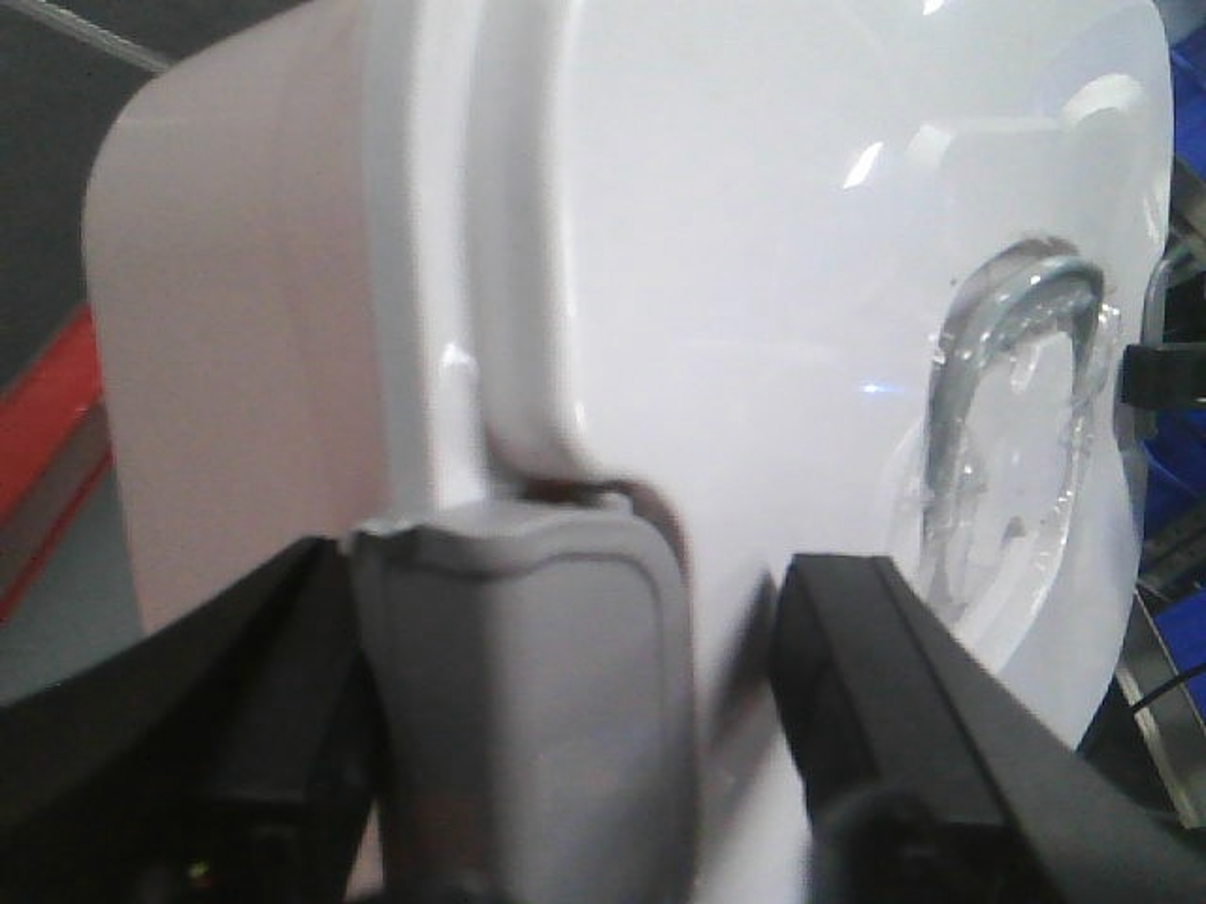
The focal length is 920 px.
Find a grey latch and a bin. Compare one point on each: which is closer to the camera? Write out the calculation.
Grey latch: at (530, 699), depth ≈ 8.5 cm
Bin: at (756, 281), depth ≈ 11.0 cm
Comparison: 8.5 < 11.0
Closer to the camera: grey latch
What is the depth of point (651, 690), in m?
0.098
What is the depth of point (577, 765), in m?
0.092
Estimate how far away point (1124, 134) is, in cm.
19.3
